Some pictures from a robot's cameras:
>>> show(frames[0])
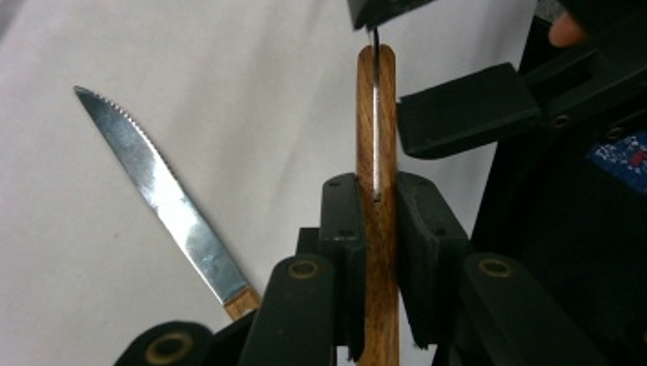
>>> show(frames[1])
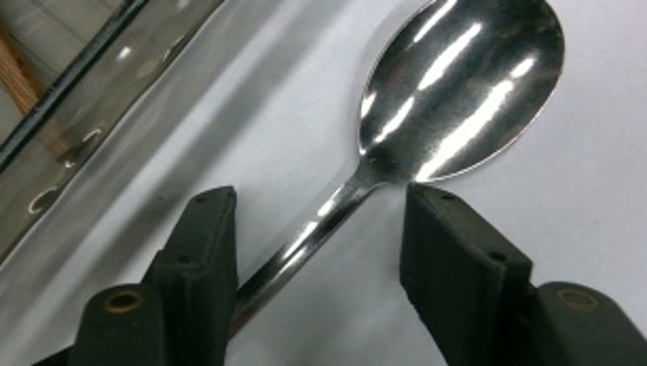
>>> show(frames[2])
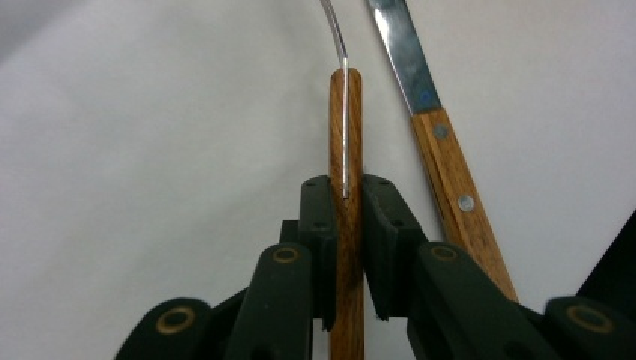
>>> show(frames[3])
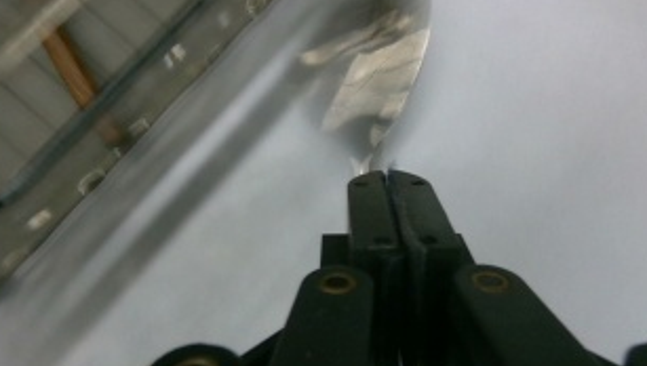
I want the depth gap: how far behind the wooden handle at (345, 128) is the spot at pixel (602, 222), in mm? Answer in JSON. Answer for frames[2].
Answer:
{"estimate_mm": 41}
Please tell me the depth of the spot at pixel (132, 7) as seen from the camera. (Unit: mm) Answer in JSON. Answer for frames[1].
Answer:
{"estimate_mm": 77}
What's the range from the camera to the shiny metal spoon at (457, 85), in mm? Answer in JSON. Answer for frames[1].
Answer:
{"estimate_mm": 109}
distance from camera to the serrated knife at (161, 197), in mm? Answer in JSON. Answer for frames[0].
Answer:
{"estimate_mm": 167}
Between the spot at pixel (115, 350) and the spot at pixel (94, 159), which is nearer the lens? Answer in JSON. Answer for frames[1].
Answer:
{"estimate": "spot at pixel (115, 350)"}
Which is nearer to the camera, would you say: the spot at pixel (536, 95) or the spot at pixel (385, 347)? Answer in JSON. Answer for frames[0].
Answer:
{"estimate": "spot at pixel (385, 347)"}
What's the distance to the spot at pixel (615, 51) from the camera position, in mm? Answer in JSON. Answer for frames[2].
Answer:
{"estimate_mm": 140}
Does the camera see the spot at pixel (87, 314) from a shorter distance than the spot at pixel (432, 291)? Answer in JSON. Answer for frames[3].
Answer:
{"estimate": false}
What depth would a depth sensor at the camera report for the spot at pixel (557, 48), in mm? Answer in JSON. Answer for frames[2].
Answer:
{"estimate_mm": 139}
